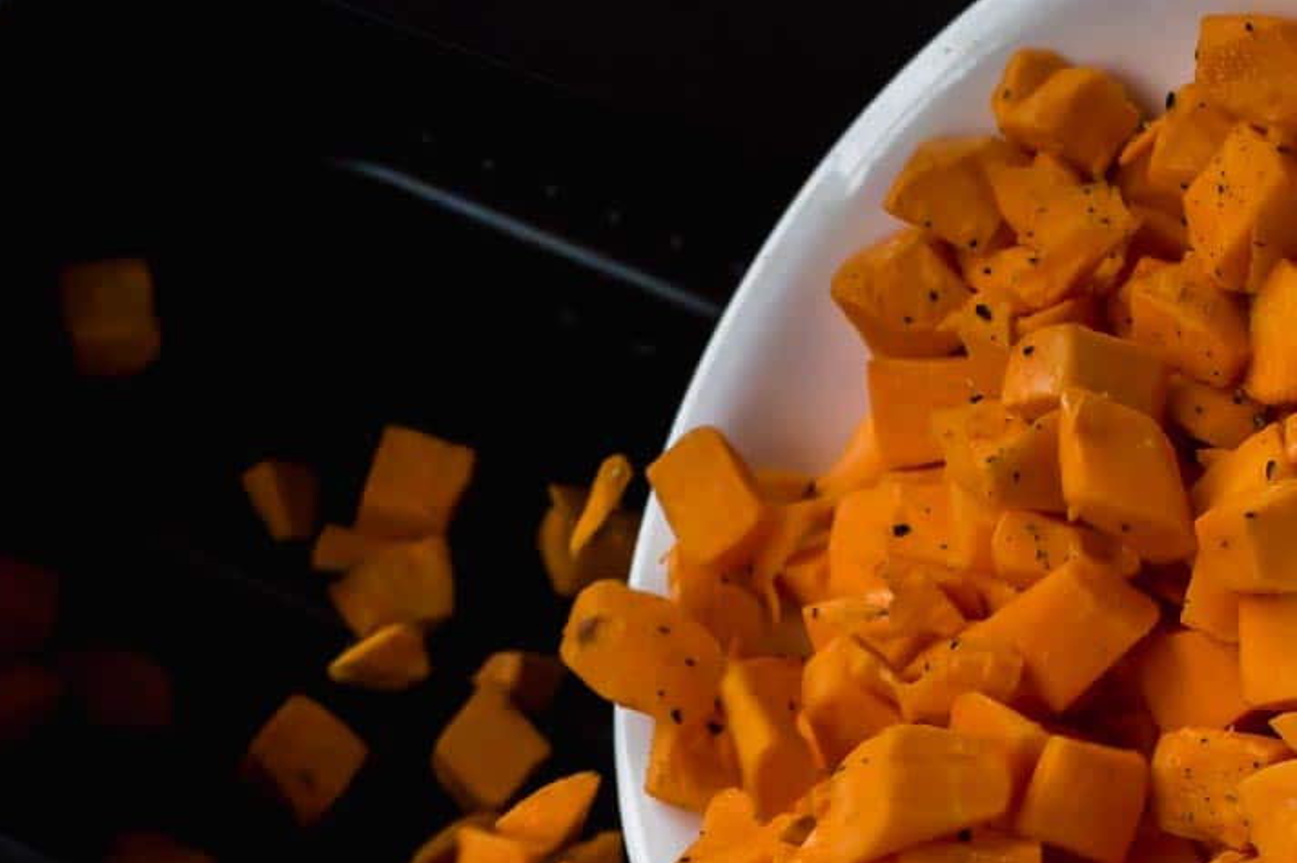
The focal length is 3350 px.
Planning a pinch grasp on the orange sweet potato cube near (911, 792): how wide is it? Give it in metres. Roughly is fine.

0.02 metres.

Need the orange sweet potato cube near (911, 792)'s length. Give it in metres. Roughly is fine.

0.03 metres.

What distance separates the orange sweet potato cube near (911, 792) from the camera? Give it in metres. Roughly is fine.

0.57 metres.

